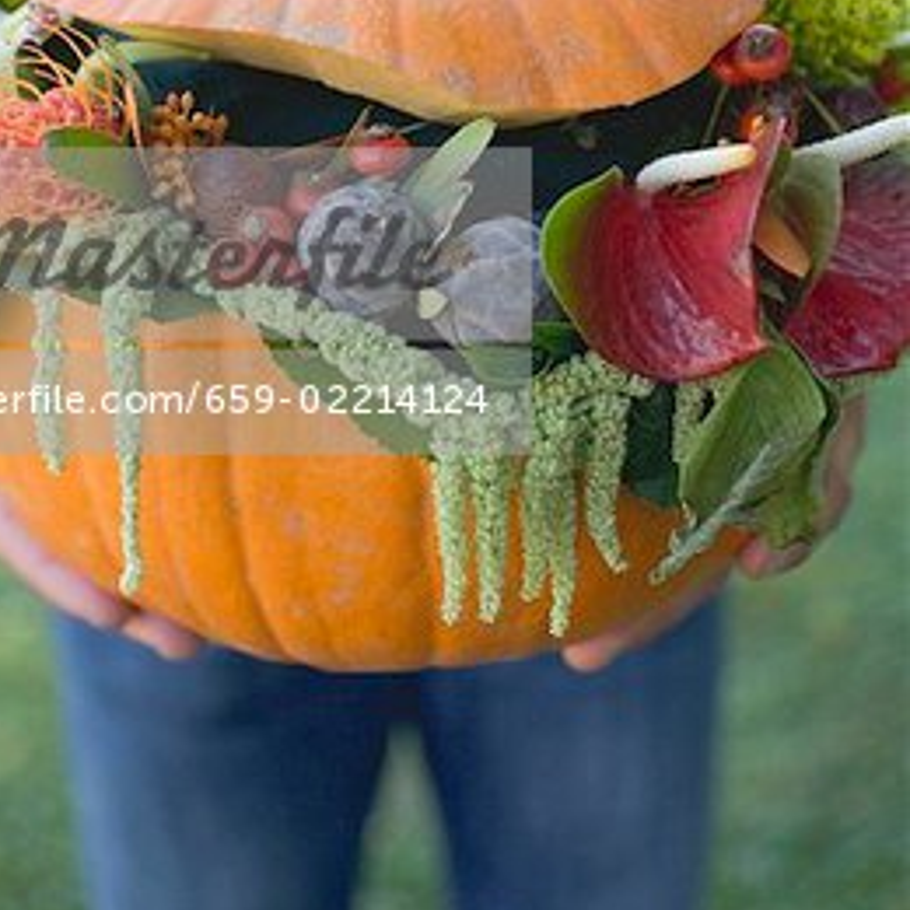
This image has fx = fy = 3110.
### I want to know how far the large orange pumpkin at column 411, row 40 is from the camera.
about 107.4 cm

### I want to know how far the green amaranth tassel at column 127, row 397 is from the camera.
about 107.1 cm

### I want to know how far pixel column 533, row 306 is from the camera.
about 103.7 cm

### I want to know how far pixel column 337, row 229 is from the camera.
about 104.2 cm

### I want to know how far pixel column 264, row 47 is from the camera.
about 108.7 cm

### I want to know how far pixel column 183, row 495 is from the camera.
about 113.3 cm

